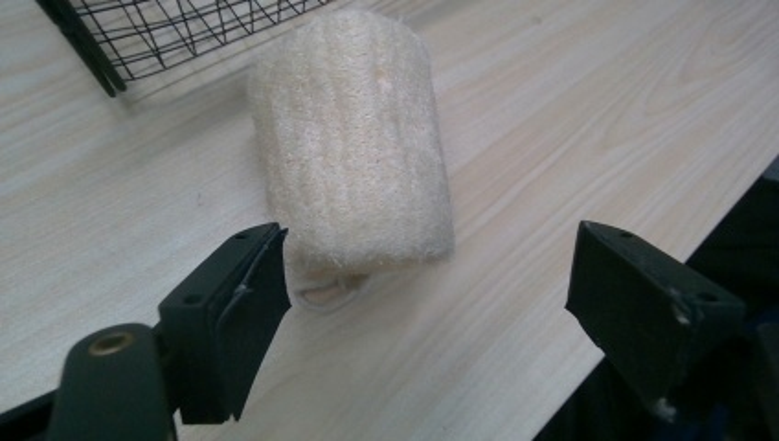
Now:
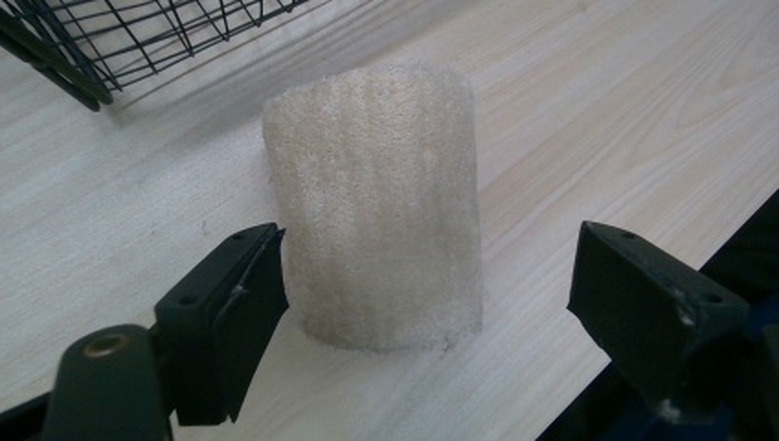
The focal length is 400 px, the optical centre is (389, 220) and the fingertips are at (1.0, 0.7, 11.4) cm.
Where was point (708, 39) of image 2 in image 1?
[660, 42]
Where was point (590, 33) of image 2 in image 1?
[548, 40]
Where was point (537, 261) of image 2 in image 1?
[521, 236]
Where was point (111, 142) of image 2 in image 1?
[123, 128]
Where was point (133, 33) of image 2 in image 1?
[148, 41]
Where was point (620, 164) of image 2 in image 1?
[594, 146]
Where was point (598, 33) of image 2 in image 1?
[555, 40]
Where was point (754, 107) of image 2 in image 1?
[719, 98]
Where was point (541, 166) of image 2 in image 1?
[515, 148]
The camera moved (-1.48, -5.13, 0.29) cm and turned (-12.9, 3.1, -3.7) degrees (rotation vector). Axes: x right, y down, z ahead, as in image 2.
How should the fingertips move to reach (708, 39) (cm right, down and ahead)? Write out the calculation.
Same point in image 1: (660, 42)
Lens distortion: small
Without the rotation = (660, 42) rotated by (12.9, -3.1, 3.7) degrees = (677, -50)
Disparity in y = -50 - 39 = -89 px
Pixels from centre = -50 - 220 = -270 px
Depth = (focal length * move down - pixels from centre * move ahead) / disparity = (400 * (-5.13) - (-270) * 0.29) / (-89) = (-2052 - (-78.3)) / (-89) = -1973.7 / (-89) = 22.2 cm
Right of the camera ≈ 17.9 cm
Down from the camera ≈ -10.1 cm
Offset = (right, down, depth) - fingertips = (17.9, -10.1, 22.2) - (1.0, 0.7, 11.4) = (16.9, -10.8, 10.8) cm
Between the fingers? no
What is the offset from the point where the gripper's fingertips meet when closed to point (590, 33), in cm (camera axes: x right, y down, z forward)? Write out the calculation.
Same point in image 1: (548, 40)
Lens distortion: small
Without the rotation = (548, 40) rotated by (12.9, -3.1, 3.7) degrees = (559, -65)
Disparity in y = -65 - 33 = -98 px
Pixels from centre = -65 - 220 = -285 px
Depth = (focal length * move down - pixels from centre * move ahead) / disparity = (400 * (-5.13) - (-285) * 0.29) / (-98) = (-2052 - (-82.65)) / (-98) = -1969.35 / (-98) = 20.1 cm
Right of the camera = (x - centre x) * depth / focal length = (590 - 389) * 20.1 / 400 = 10.1 cm
Down from the camera = (y - centre y) * depth / focal length = (33 - 220) * 20.1 / 400 = -9.4 cm
Offset = (right, down, depth) - fingertips = (10.1, -9.4, 20.1) - (1.0, 0.7, 11.4) = (9.1, -10.1, 8.7) cm
Between the fingers? no
